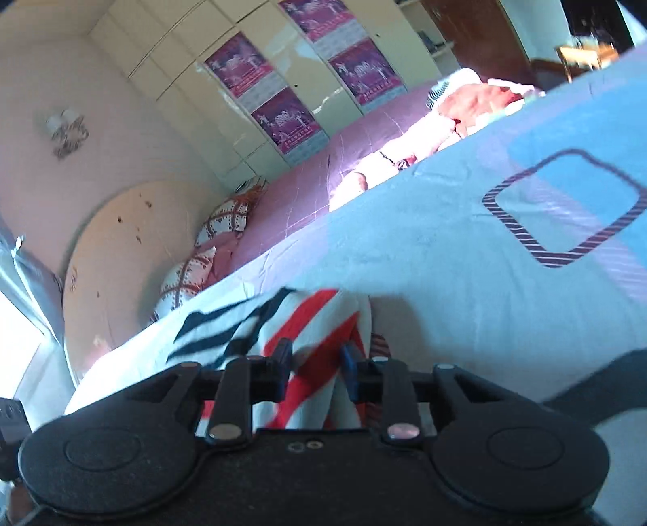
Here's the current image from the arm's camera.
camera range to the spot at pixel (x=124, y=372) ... 0.498 metres.
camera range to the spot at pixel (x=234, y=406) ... 0.066 metres.
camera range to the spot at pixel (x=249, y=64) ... 1.912 metres.
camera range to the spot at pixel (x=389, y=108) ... 1.509 metres.
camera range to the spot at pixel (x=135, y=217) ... 1.534 metres.
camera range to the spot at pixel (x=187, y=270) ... 1.306 metres.
